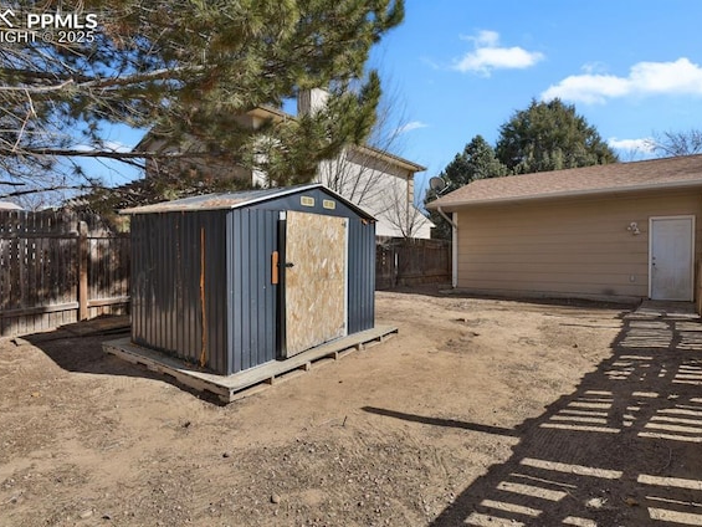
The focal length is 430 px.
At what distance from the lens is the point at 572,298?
1125 cm

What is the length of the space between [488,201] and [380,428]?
9642 millimetres

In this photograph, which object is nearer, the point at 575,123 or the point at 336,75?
the point at 336,75

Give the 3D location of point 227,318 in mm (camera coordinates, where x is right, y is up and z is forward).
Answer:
(-1249, -559, 4338)

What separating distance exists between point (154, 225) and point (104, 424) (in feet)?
7.89

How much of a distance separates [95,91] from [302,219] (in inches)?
118

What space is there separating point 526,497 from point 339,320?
362cm

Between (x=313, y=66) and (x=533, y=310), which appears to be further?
(x=533, y=310)

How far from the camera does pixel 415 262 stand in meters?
15.5

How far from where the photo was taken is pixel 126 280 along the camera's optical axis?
762 centimetres

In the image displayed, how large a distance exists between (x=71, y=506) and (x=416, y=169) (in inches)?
663

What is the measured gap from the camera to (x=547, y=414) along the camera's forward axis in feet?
12.5

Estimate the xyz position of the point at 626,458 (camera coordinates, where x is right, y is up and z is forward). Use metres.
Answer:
(1.89, -1.33, 3.02)

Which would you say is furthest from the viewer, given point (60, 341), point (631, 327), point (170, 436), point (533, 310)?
point (533, 310)

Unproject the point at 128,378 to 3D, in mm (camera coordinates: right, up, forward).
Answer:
(-2467, -1272, 4714)

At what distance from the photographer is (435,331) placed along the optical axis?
7081 mm

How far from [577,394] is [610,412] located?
19.8 inches

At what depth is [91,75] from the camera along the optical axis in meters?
5.63

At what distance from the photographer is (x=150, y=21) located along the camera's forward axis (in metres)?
5.04

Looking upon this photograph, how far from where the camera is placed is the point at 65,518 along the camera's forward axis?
2351 millimetres

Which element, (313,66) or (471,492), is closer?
(471,492)

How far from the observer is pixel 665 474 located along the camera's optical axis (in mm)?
2786

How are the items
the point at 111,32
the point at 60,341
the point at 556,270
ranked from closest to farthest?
the point at 111,32, the point at 60,341, the point at 556,270
